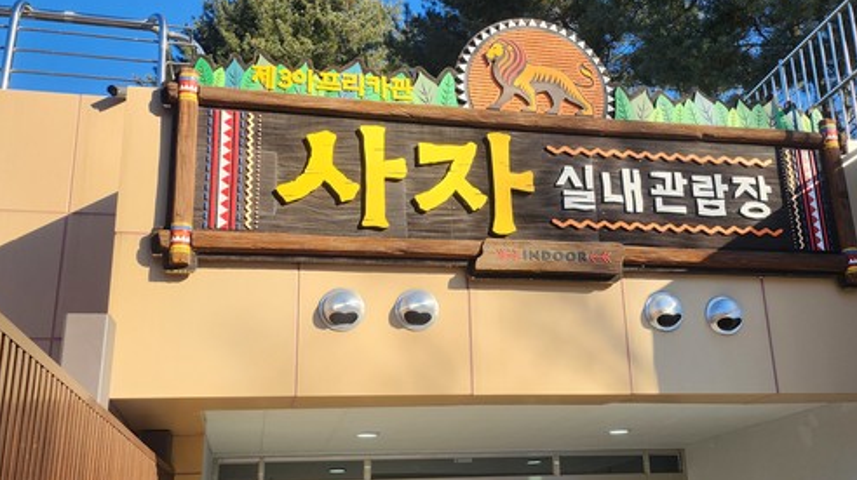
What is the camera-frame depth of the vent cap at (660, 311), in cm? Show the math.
Edges: (662, 289), (662, 332)
Actual size across the line of sight ≈ 29.7 cm
Size in pixels = 332 − 289 = 43 px
Focal length ≈ 940 px
Distance = focal length × actual size ÷ size in pixels = 940 × 29.7 ÷ 43 = 649.3 cm
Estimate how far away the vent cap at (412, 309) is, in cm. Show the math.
Edges: (391, 309), (438, 309)
Actual size across the line of sight ≈ 30.7 cm
Size in pixels = 438 − 391 = 47 px
Distance = focal length × actual size ÷ size in pixels = 940 × 30.7 ÷ 47 = 614.0 cm
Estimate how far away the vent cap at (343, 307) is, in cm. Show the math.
Edges: (315, 310), (364, 310)
Actual size across the line of sight ≈ 31.3 cm
Size in pixels = 364 − 315 = 49 px
Distance = focal length × actual size ÷ size in pixels = 940 × 31.3 ÷ 49 = 600.4 cm
